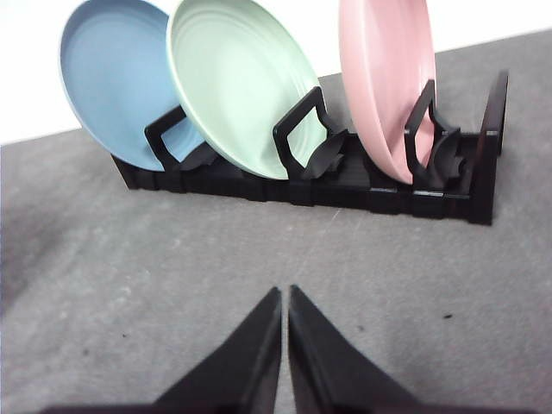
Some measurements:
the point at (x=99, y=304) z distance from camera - 0.321 m.
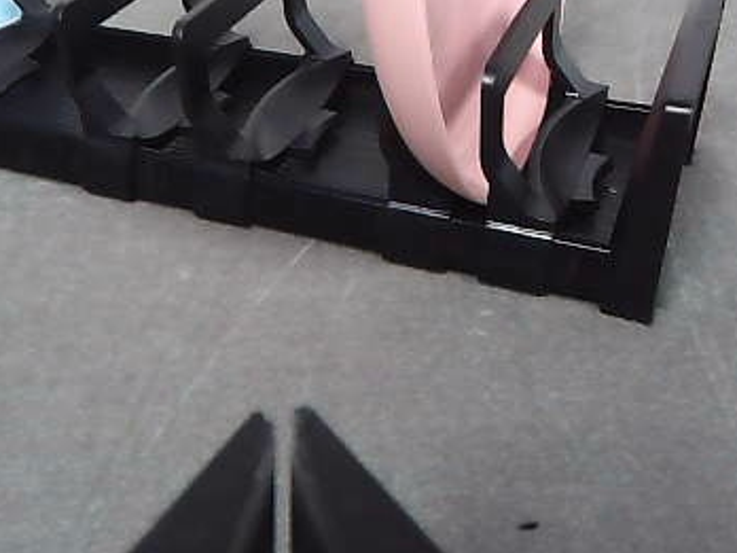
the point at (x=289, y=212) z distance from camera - 0.361 m.
